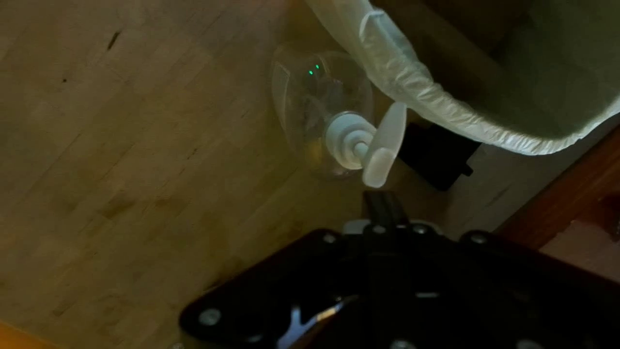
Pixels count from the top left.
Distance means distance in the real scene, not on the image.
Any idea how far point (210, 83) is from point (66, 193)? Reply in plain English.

About 21.3 cm.

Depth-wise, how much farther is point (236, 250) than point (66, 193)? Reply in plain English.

Roughly 7.1 cm farther from the camera.

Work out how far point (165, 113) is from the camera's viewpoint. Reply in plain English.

It's about 40.1 cm away.

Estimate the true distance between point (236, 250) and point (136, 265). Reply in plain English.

That's roughly 12.9 cm.

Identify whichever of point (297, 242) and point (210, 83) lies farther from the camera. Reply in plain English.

Point (210, 83) is more distant.

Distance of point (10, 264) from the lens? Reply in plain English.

Around 43.4 cm.

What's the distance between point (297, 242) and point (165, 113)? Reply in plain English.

My estimate is 33.8 cm.

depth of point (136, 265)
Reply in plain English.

I'd estimate 46.5 cm.

